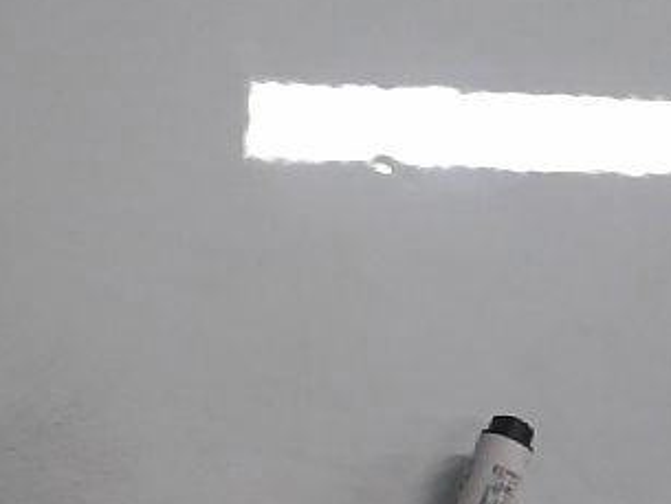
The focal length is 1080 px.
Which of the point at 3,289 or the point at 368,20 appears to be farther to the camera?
the point at 368,20

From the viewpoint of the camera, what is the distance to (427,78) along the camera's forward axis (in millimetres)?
369

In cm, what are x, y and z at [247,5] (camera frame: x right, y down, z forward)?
(-2.9, -8.2, 36.4)

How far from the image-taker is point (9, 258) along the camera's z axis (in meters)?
0.327

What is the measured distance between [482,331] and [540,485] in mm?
51

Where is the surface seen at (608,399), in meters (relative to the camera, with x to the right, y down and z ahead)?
(0.087, 0.047, 0.350)

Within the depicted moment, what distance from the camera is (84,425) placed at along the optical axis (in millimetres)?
318

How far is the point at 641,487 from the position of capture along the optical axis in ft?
1.130

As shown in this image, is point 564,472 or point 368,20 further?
point 368,20

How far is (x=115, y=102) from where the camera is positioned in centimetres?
34.7

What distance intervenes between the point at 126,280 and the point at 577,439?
0.150 meters

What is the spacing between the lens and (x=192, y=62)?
1.166ft

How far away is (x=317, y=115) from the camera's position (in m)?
0.358

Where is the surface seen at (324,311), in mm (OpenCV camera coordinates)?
(-3, 19, 341)

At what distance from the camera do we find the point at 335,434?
331mm

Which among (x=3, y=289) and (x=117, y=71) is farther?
(x=117, y=71)

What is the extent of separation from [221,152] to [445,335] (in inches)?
3.65

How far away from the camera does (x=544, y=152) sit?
1.211 feet

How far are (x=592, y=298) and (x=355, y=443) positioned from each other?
0.093 meters

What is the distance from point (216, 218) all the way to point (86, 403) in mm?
70

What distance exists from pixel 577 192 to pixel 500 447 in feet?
0.324
